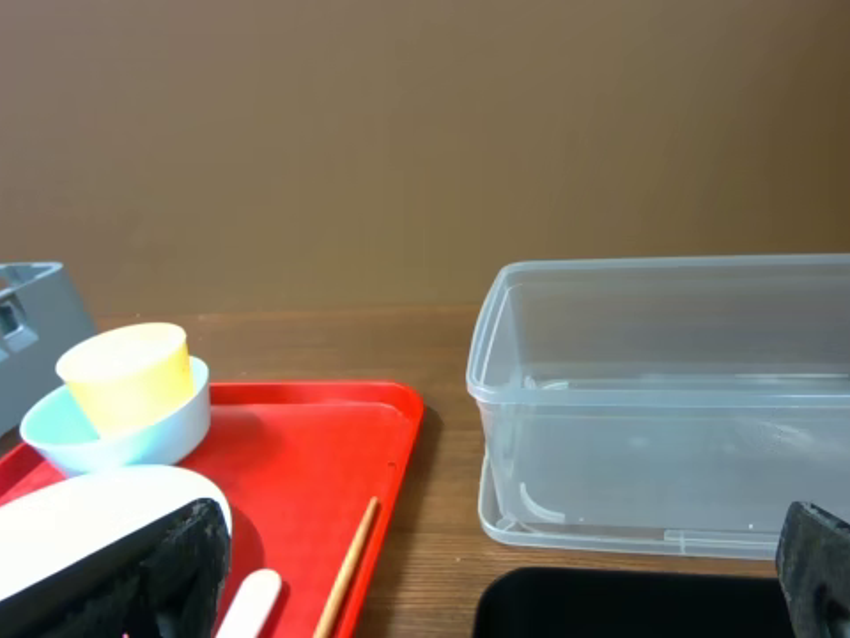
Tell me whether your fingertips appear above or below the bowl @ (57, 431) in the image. below
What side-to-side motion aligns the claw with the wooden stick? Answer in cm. 8.8 cm left
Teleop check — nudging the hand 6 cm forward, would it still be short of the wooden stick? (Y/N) Y
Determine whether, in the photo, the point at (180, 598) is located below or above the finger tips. below
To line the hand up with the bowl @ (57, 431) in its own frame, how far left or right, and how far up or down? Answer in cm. 30.6 cm left, 16.1 cm down
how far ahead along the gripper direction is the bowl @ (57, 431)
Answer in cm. 24.7 cm
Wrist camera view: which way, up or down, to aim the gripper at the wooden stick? down
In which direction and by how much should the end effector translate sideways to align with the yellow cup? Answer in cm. 24.3 cm left
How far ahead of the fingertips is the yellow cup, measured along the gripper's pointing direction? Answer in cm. 24.2 cm
